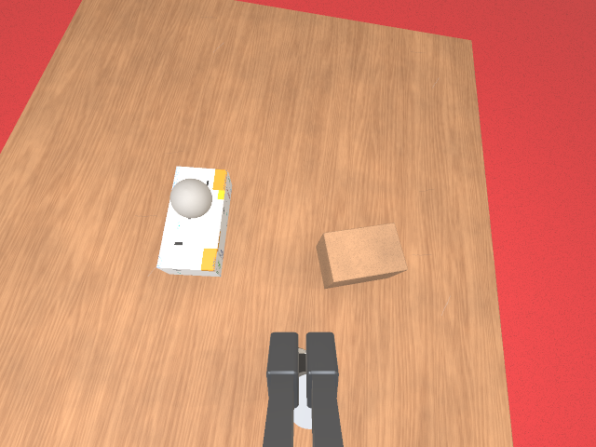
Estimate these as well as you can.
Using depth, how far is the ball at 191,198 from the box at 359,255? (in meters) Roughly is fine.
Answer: 0.17 m
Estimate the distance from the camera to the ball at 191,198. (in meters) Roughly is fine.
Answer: 0.28 m
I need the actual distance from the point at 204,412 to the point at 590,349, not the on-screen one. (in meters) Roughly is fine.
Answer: 1.59 m
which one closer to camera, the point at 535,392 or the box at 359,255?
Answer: the box at 359,255
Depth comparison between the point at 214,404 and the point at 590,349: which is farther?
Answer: the point at 590,349
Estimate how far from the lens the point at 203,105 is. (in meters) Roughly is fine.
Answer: 0.41 m
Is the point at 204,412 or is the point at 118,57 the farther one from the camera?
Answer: the point at 118,57
